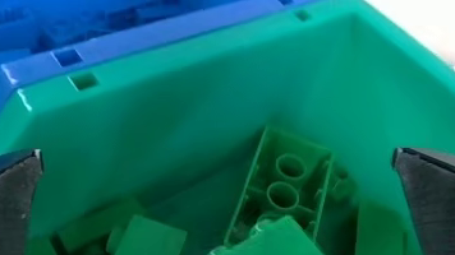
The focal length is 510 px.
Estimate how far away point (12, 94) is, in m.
0.135
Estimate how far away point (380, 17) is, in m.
0.201
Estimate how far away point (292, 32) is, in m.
0.183
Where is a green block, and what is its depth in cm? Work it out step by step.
Pixel: (286, 184)
Edges: (245, 184), (321, 211)
Apparent span = √((321 - 245)² + (211 - 184)²) = 81 px
Real span ≈ 3.1 cm
Distance = focal length · real span / apparent span = 510 · 3.1 / 81 = 19.5 cm
